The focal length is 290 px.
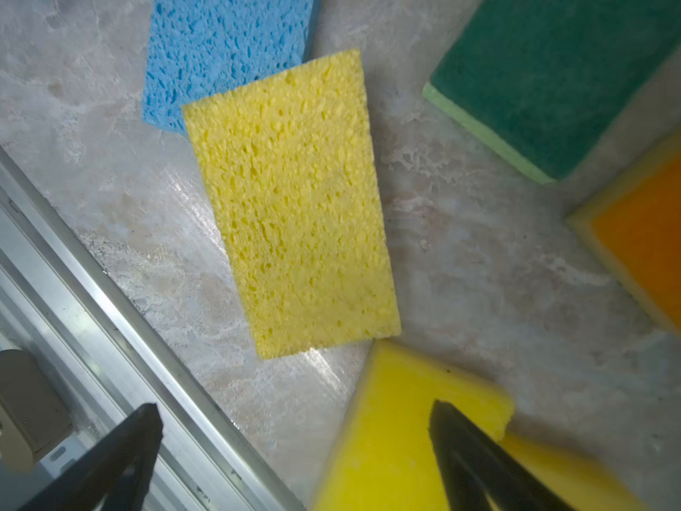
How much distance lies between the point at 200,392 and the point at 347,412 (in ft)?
0.302

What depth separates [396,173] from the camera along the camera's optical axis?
152mm

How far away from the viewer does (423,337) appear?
16.6 centimetres

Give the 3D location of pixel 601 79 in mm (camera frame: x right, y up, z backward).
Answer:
(99, 64, -130)

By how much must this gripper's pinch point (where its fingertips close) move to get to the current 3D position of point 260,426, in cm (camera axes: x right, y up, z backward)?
(-3.4, -5.0, -8.0)

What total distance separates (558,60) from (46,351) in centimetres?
31.0

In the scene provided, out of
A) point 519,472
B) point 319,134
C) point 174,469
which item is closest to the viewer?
point 519,472

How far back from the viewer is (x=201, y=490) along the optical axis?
0.179 metres

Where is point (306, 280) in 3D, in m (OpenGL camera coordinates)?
(-0.018, -0.012, -0.140)

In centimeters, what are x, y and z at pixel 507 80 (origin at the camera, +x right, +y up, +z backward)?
(6.6, 6.6, -12.8)

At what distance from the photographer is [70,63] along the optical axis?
0.448 feet

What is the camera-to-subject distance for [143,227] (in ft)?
0.498

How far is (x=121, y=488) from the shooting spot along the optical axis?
6.6 cm

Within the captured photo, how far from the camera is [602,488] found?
6.19 inches

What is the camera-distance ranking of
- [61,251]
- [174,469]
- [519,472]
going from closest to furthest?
[519,472], [61,251], [174,469]

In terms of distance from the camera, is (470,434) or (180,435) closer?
(470,434)

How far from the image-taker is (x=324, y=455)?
17.7 centimetres

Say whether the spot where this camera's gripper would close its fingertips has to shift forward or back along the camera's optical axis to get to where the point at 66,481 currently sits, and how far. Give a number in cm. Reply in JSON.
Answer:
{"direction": "back", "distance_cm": 3.9}

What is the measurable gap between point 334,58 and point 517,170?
3.97 inches

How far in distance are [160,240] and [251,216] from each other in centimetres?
6.8

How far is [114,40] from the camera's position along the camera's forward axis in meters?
0.136

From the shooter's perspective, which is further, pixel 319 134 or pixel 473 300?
pixel 473 300

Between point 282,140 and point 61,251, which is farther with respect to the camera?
point 61,251

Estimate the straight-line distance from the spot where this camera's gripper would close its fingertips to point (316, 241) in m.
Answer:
0.071

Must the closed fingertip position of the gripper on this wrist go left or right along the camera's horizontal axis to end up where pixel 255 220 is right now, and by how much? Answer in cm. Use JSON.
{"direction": "left", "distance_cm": 2.5}

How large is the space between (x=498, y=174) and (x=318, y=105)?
0.309ft

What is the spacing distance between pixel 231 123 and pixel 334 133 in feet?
0.145
